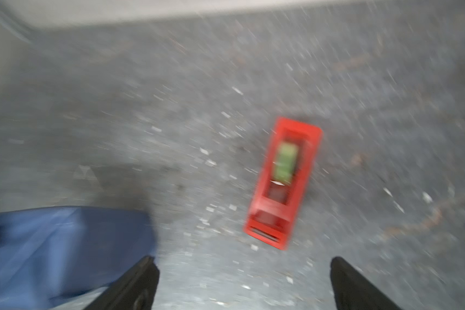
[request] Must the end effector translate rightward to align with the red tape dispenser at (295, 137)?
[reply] yes
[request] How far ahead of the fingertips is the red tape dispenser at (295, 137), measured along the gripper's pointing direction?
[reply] ~173 millimetres
